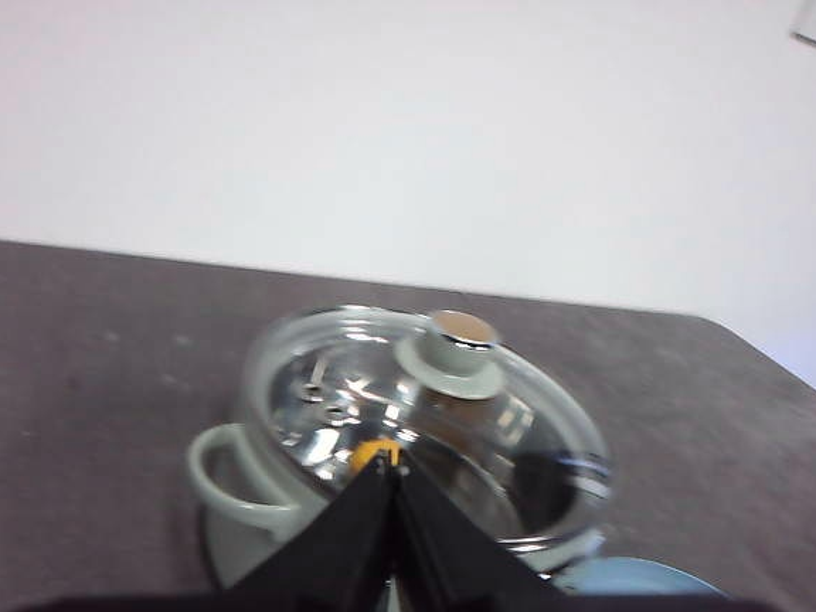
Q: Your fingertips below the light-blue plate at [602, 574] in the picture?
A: no
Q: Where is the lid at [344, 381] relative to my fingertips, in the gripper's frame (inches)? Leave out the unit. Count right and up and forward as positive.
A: -1.3, -4.5, 11.7
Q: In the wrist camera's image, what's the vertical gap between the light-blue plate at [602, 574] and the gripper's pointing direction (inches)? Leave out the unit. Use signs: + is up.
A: -10.8
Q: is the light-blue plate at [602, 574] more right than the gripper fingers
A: yes
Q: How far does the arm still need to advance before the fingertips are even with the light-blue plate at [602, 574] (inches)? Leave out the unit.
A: 11.5
